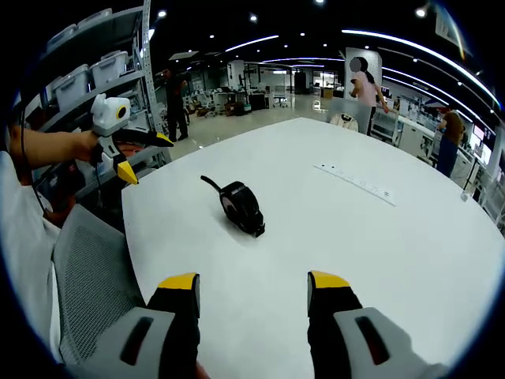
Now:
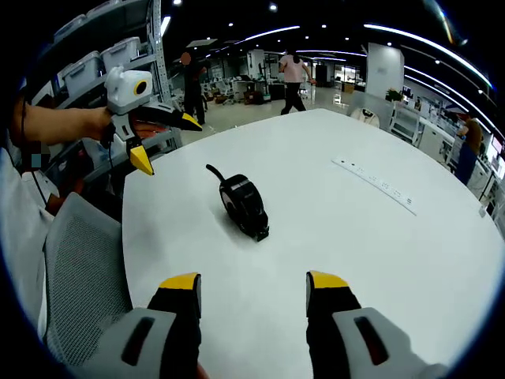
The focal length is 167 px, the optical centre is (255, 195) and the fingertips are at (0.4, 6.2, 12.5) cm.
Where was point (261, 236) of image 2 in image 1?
[258, 232]
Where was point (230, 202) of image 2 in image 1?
[231, 205]
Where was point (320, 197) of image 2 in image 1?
[307, 198]
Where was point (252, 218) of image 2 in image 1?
[250, 218]
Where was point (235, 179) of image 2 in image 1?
[233, 185]
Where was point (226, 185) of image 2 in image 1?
[227, 190]
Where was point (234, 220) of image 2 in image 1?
[233, 221]
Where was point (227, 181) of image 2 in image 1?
[227, 188]
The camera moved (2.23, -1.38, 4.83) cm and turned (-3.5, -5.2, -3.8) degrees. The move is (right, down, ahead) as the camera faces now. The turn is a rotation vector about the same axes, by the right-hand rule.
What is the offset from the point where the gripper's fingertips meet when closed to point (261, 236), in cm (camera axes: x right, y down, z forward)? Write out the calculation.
Match in image 1: (258, 232)
Lens distortion: small
Corrected for the turn = (258, 232) rotated by (3.5, 5.2, 3.8) degrees = (271, 222)
Parallax in y = 222 - 236 = -14 px
Pixels from centre = 222 - 195 = 27 px
Depth = (focal length * move down - pixels from centre * move ahead) / parallax = (167 * (-1.38) - 27 * 4.83) / (-14) = (-230.46 - 130.41) / (-14) = -360.87 / (-14) = 25.8 cm
Right of the camera ≈ 0.9 cm
Down from the camera ≈ 6.5 cm
From the fingertips = (right, down, depth) - fingertips = (0.9, 6.5, 25.8) - (0.4, 6.2, 12.5) = (0.5, 0.3, 13.3) cm
Between the fingers? no
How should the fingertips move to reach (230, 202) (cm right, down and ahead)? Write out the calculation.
Match in image 1: (231, 205)
Lens distortion: small
Corrected for the turn = (231, 205) rotated by (3.5, 5.2, 3.8) degrees = (246, 194)
Parallax in x = 246 - 230 = 16 px
Pixels from centre = 246 - 255 = -9 px
Depth = (focal length * move right - pixels from centre * move ahead) / parallax = (167 * 2.23 - (-9) * 4.83) / 16 = (372.41 - (-43.47)) / 16 = 415.88 / 16 = 26.0 cm
Right of the camera = (x - centre x) * depth / focal length = (230 - 255) * 26.0 / 167 = -3.9 cm
Down from the camera = (y - centre y) * depth / focal length = (202 - 195) * 26.0 / 167 = 1.1 cm
From the fingertips = (right, down, depth) - fingertips = (-3.9, 1.1, 26.0) - (0.4, 6.2, 12.5) = (-4.3, -5.1, 13.5) cm
Between the fingers? no
